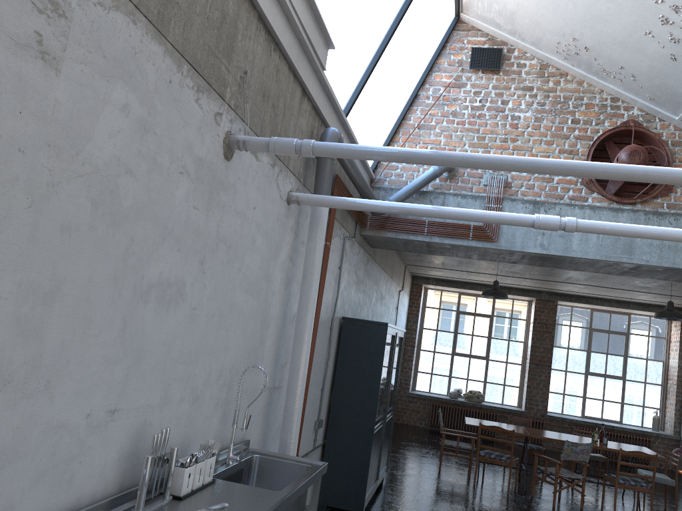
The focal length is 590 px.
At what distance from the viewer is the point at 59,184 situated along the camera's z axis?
6.98 ft

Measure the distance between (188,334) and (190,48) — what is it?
1504mm

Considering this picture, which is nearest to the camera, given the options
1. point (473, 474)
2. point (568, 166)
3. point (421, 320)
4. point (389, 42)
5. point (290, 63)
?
point (568, 166)

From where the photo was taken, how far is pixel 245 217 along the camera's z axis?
3881 mm

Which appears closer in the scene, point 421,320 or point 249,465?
point 249,465

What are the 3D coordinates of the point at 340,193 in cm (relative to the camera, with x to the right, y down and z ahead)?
(-1, -67, 631)

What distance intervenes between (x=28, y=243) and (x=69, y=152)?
0.37 meters

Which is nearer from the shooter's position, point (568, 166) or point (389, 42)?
point (568, 166)

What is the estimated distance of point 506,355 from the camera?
15933 mm

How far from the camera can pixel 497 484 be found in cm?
983

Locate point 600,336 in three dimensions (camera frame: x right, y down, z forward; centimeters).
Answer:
(683, 213, 1556)

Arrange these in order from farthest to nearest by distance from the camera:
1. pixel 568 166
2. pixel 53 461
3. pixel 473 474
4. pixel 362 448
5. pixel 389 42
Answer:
pixel 473 474 > pixel 362 448 > pixel 389 42 > pixel 568 166 > pixel 53 461

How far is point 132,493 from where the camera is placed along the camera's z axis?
2786 mm

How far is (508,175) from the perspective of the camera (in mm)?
7677

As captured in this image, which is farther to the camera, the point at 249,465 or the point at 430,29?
the point at 430,29

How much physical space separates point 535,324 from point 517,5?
982cm

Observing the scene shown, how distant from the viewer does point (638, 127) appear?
7.40 m

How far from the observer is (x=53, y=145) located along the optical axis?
2.07 metres

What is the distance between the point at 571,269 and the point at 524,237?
4.13 ft

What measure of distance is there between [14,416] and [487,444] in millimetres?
13377

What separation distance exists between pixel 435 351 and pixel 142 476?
14.2 m

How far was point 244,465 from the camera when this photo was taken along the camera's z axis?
4038mm

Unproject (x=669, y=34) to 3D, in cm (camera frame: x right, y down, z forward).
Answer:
(333, -224, 599)
